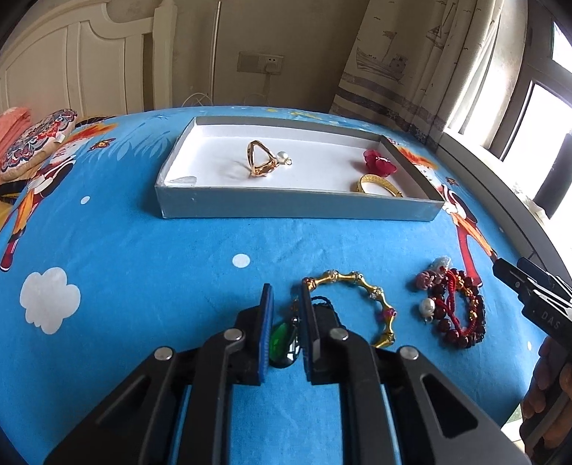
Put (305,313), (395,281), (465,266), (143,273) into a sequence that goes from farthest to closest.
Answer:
(465,266)
(395,281)
(143,273)
(305,313)

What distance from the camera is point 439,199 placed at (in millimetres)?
222

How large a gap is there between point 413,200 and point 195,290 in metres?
0.21

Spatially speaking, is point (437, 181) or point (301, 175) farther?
point (437, 181)

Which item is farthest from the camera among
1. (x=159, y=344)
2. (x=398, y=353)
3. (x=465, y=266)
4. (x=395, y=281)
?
(x=465, y=266)

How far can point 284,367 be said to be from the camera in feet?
0.37

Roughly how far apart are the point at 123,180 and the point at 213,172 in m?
0.11

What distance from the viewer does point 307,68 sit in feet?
2.48

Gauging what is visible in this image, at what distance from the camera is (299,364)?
4.58 inches

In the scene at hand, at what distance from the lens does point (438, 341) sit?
0.13 metres

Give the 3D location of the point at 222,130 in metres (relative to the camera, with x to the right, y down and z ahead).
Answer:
(-0.087, -0.140, 0.282)

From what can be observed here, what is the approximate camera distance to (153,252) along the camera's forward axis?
0.495ft

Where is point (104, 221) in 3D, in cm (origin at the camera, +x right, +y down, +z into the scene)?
(-16.5, -1.1, 16.0)

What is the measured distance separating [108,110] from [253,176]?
0.93 meters

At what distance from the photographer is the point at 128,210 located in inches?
6.84

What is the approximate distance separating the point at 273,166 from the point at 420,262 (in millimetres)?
172

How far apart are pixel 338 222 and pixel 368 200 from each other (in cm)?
3.5

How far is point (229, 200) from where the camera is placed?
17.0cm

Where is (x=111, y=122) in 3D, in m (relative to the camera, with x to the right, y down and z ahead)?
(-0.328, -0.208, 0.298)

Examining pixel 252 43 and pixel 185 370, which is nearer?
pixel 185 370

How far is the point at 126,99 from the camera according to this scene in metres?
0.63

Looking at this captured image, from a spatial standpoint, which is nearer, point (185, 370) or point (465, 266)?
point (185, 370)

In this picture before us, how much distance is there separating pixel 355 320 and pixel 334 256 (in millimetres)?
55
